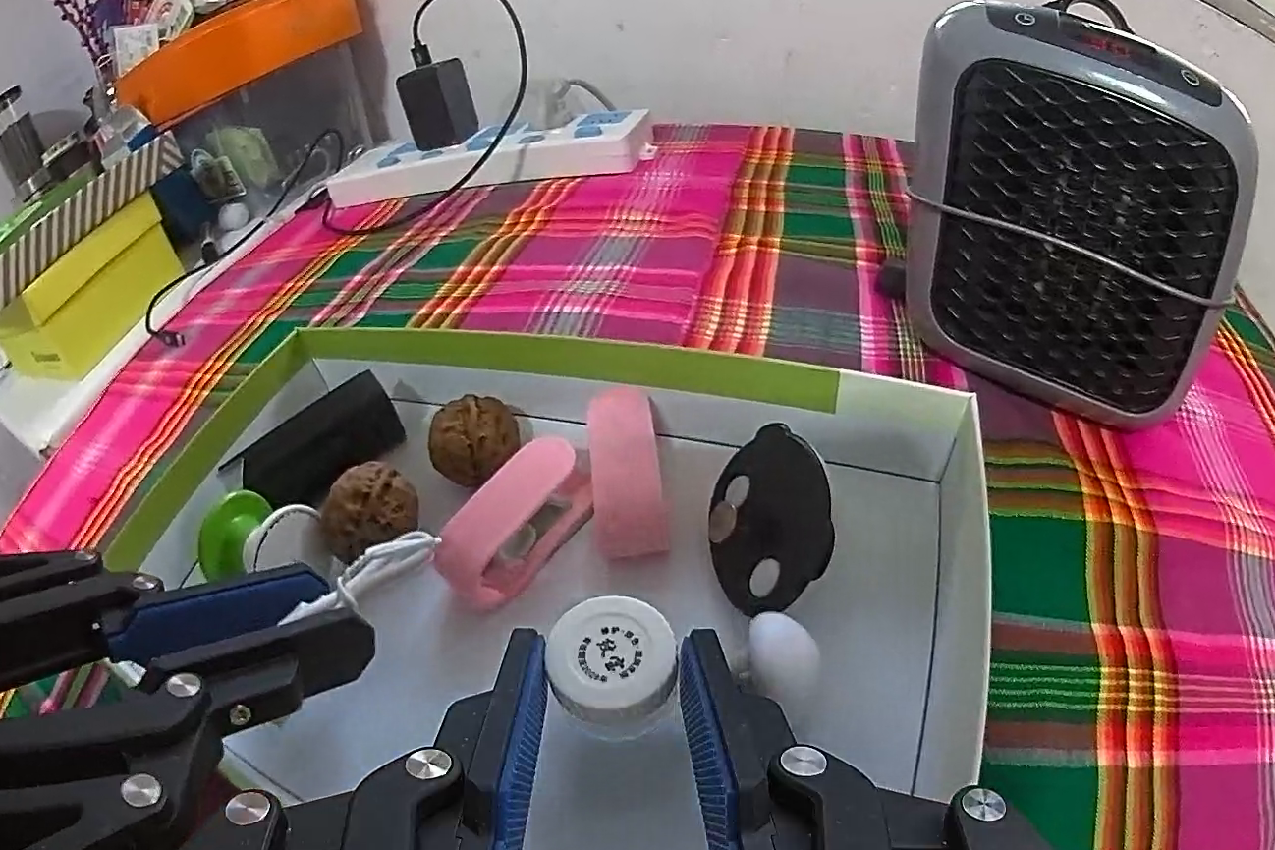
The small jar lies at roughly 11.5 centimetres from the camera.
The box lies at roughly 11.8 centimetres from the camera.
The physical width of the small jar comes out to 2.7 centimetres.
